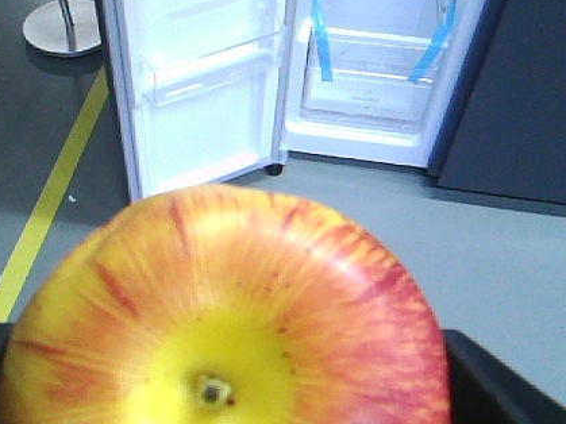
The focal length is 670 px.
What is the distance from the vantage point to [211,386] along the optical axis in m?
0.097

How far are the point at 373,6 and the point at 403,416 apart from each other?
1765mm

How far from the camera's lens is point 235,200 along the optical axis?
112mm

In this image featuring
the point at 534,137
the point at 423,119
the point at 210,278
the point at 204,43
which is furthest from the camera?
the point at 423,119

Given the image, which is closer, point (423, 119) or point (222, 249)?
point (222, 249)

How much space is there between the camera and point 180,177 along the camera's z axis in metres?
1.485

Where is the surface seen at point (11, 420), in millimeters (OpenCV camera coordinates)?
(-40, 31, 95)

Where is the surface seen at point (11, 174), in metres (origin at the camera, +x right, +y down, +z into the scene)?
(-0.672, -0.092, 1.607)

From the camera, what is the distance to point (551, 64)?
1337 millimetres

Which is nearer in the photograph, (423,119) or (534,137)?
(534,137)

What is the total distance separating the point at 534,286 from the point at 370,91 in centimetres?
56.3

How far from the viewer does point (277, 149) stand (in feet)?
5.223

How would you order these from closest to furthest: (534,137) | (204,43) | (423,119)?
(204,43) < (534,137) < (423,119)

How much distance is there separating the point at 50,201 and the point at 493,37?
1.032 m

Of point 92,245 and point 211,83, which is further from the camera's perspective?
point 211,83

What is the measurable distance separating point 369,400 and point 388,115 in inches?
62.09

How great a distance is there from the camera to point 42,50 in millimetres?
1896

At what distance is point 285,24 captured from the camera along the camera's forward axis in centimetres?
129.9

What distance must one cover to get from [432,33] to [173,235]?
157.4 centimetres

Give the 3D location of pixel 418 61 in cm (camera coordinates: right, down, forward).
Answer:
(29.6, -33.4, 150.6)

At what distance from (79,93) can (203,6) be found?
770mm

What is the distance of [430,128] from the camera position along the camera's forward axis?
159.3cm

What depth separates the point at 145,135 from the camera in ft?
4.324
